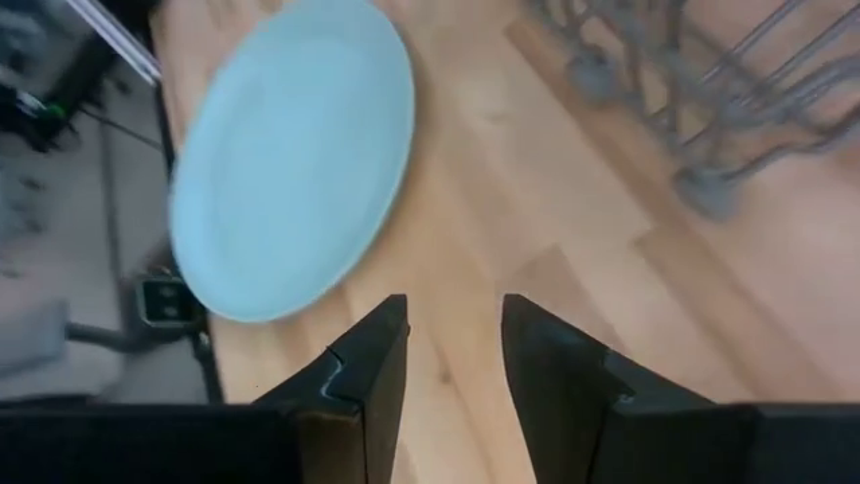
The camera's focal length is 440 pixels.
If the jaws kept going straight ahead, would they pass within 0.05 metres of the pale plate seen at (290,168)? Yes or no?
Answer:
No
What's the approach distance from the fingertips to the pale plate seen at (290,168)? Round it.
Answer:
Approx. 0.26 metres.
